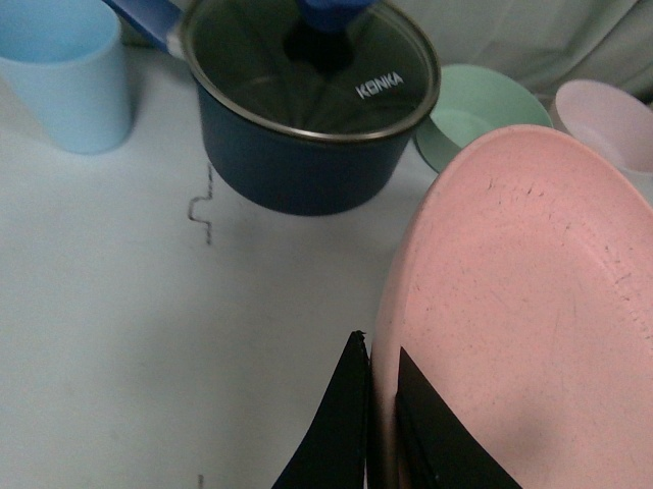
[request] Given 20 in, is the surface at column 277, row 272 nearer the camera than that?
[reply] yes
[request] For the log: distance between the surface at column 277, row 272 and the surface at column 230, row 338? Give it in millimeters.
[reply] 55 mm
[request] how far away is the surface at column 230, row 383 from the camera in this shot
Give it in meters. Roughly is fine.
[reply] 0.23 m
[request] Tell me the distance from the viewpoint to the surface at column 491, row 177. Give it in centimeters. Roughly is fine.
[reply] 15 cm
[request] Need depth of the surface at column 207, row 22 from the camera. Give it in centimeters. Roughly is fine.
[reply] 25 cm
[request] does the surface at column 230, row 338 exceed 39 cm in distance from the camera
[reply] no
